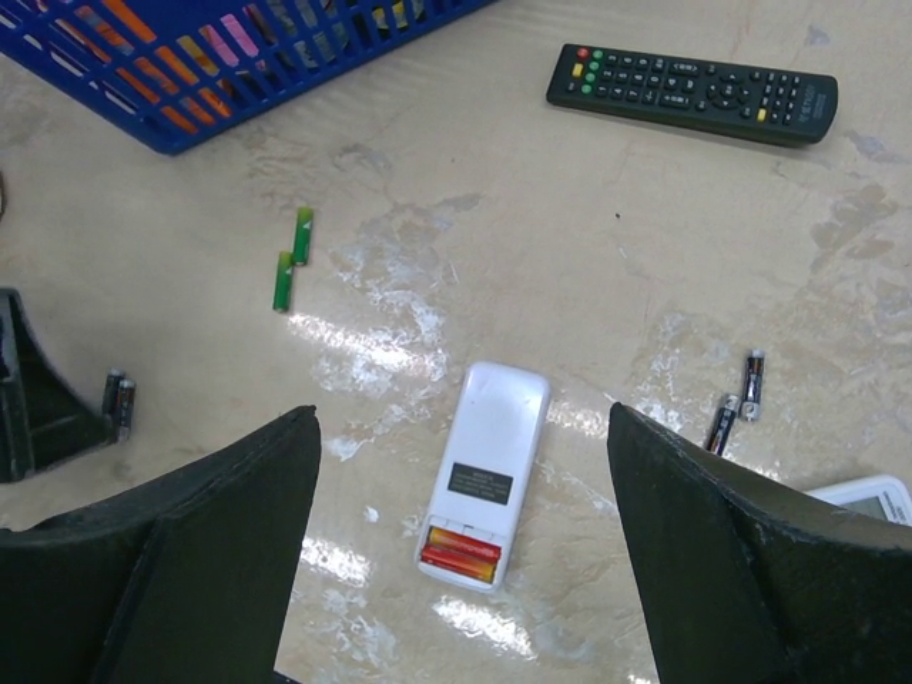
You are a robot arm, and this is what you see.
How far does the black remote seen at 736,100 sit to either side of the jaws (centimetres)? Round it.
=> It's 18 cm right.
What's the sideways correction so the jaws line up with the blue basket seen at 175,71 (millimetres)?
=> Should be 195 mm left.
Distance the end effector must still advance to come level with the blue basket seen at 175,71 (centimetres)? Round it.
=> 30 cm.
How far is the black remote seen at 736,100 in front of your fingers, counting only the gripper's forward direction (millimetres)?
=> Estimated 280 mm.
